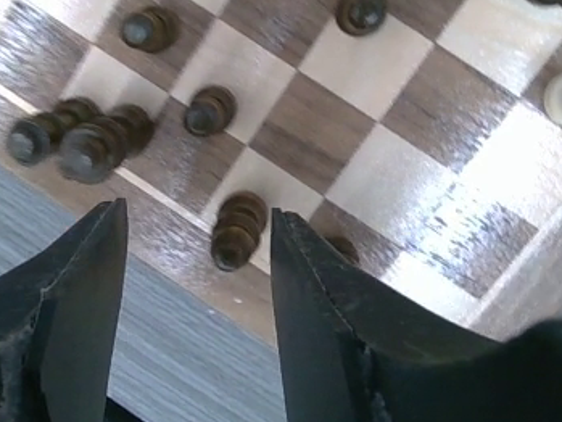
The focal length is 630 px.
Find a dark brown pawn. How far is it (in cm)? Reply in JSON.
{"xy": [242, 219], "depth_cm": 19.2}
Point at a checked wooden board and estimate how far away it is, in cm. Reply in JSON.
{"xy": [409, 139], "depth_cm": 19.9}
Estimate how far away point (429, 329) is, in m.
0.08
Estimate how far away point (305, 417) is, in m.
0.10
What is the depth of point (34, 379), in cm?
7.4
